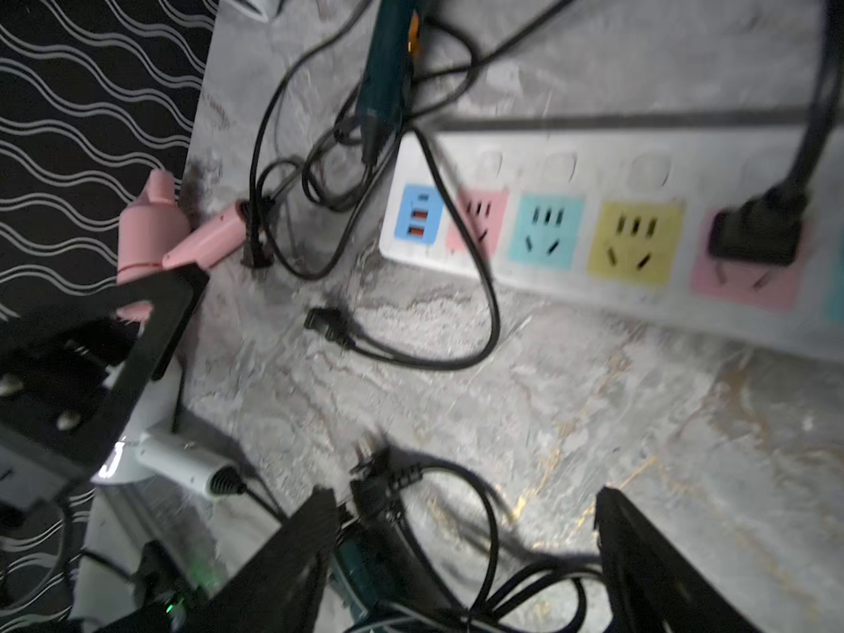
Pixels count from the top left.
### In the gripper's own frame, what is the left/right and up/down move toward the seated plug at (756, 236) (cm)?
10.1 cm right, 5.2 cm up.

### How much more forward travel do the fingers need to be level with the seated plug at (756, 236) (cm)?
Approximately 6.7 cm.

